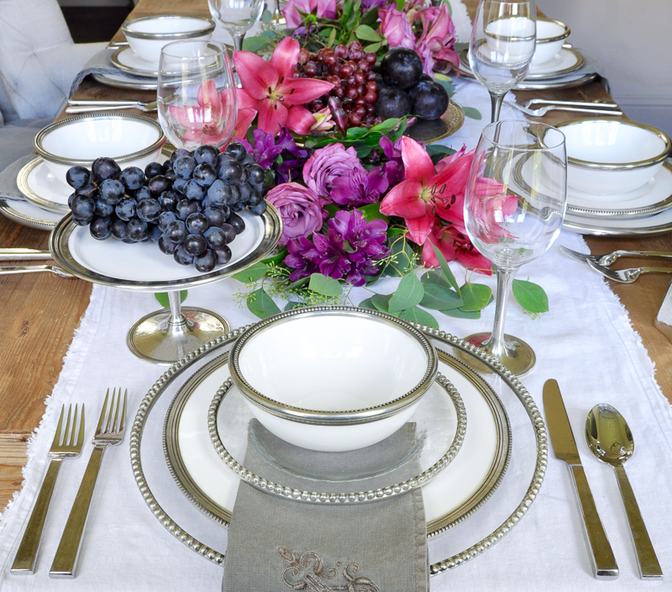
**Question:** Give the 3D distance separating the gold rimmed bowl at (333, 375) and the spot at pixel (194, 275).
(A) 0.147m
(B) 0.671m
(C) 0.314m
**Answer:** A

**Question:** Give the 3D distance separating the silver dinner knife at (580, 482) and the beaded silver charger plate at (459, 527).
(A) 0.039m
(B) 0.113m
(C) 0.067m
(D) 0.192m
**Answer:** B

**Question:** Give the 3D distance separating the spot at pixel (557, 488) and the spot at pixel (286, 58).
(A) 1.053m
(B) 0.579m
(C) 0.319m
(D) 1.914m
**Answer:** B

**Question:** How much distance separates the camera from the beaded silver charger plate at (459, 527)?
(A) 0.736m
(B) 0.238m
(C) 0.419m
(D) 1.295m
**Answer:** A

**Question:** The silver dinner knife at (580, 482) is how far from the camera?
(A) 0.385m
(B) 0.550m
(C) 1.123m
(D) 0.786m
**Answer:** D

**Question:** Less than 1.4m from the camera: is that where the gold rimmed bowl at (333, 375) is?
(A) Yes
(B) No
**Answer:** A

